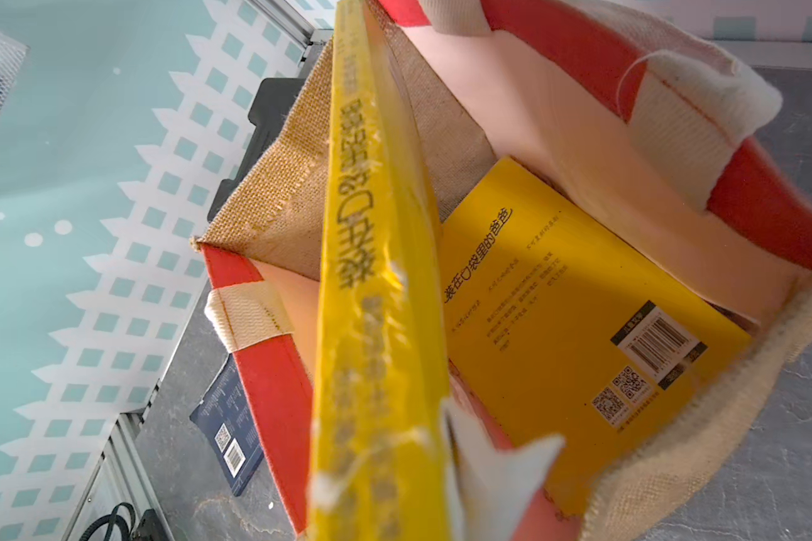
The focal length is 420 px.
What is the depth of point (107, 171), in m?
0.646
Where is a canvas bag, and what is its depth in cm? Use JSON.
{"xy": [572, 85], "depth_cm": 18.2}
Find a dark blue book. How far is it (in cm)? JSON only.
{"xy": [220, 415], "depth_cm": 58.5}
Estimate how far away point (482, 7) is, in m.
0.201
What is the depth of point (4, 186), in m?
0.567
